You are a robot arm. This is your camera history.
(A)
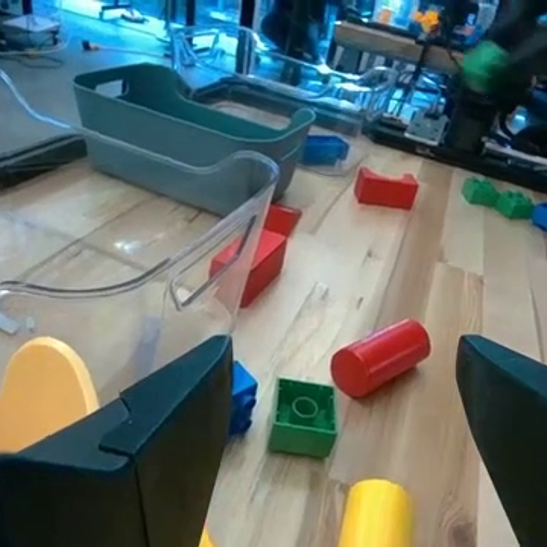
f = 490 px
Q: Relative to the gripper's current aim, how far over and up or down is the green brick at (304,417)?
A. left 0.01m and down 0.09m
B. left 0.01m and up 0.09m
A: A
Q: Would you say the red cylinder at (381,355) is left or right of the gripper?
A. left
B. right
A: B
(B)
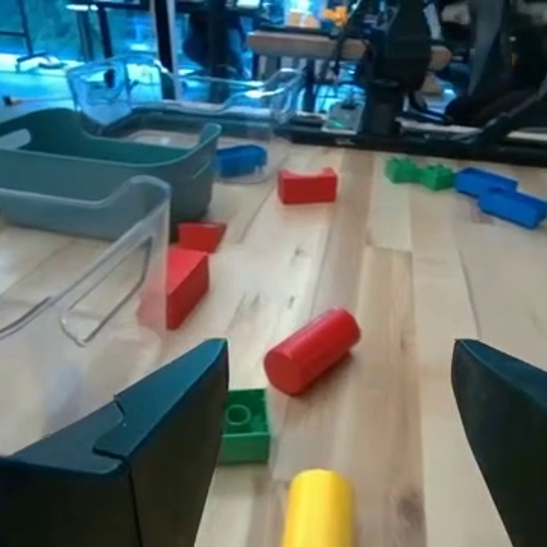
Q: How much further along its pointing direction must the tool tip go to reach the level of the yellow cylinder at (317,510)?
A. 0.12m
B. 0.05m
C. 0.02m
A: B
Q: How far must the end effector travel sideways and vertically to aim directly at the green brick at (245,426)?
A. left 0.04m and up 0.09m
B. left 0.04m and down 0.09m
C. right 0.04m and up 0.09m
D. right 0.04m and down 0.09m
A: B
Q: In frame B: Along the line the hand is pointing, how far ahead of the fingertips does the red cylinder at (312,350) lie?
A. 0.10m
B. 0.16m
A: B
